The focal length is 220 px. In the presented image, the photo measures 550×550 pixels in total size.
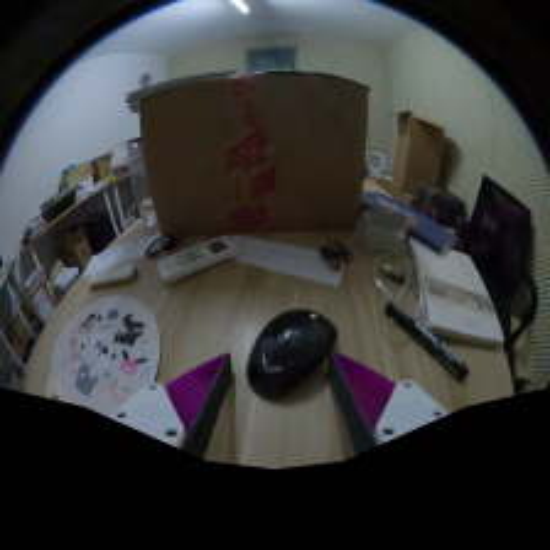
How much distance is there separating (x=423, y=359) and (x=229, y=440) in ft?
0.724

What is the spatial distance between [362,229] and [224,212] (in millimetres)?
262

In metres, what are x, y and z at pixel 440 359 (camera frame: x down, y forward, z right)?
(0.101, 0.180, 0.196)

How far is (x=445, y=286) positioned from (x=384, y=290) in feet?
0.379

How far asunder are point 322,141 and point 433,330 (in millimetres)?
334

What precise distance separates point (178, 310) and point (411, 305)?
31.9cm

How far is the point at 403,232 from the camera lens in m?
0.337

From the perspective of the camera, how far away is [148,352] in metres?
0.203

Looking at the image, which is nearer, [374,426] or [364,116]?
[374,426]

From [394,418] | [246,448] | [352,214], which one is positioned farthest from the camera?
[352,214]

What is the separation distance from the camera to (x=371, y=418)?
0.074 m

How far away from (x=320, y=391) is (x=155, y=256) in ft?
1.187

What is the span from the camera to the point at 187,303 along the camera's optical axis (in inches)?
10.69

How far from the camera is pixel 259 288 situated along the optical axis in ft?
0.963

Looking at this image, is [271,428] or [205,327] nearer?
[271,428]

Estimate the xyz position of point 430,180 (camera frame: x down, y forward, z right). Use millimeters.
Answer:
(-878, 1454, 1453)

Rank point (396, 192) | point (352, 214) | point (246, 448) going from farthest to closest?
point (396, 192) → point (352, 214) → point (246, 448)

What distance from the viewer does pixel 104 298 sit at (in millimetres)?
273

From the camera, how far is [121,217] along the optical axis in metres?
1.901

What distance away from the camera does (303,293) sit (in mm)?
285

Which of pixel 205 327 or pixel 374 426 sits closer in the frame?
pixel 374 426

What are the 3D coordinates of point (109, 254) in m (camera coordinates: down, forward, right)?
(-0.048, 0.391, -0.392)

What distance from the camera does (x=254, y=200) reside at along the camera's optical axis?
37.7 centimetres
